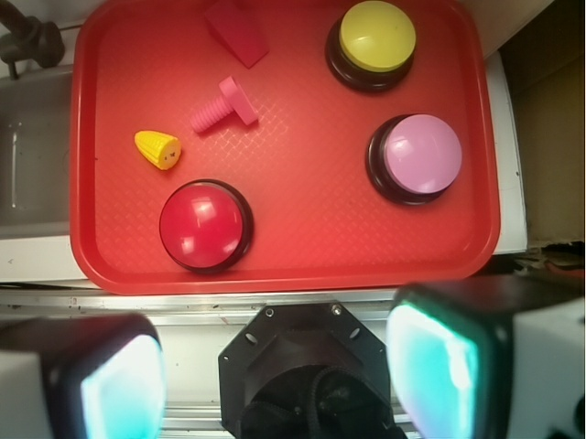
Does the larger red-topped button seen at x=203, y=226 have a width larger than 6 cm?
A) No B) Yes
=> B)
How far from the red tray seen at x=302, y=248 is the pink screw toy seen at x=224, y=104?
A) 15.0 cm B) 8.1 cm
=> A)
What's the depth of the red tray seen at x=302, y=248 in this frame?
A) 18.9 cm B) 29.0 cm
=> B)
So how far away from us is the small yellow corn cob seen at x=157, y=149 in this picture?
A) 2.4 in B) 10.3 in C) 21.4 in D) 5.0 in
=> B)
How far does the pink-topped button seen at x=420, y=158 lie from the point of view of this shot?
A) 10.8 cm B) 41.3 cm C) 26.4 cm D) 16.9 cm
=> C)
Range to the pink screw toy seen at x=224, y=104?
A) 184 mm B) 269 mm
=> B)
